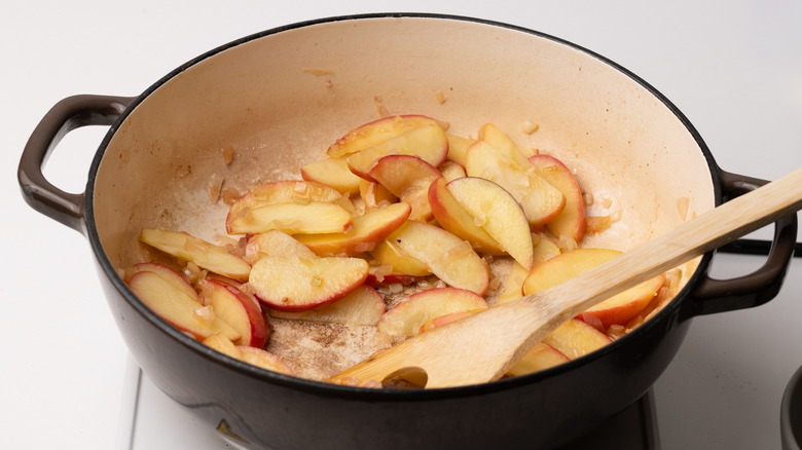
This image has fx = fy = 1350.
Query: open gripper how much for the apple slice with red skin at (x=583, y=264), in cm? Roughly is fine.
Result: Roughly 4 cm
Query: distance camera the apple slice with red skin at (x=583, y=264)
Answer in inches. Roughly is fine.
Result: Roughly 27 in
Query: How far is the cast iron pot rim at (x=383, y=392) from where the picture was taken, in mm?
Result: Roughly 527 mm
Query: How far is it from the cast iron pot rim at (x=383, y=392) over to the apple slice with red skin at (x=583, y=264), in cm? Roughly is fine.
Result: Roughly 18 cm
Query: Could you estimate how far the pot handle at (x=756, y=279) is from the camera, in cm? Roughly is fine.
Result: Roughly 58 cm
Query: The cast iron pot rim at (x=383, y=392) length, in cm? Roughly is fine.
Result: Roughly 25 cm
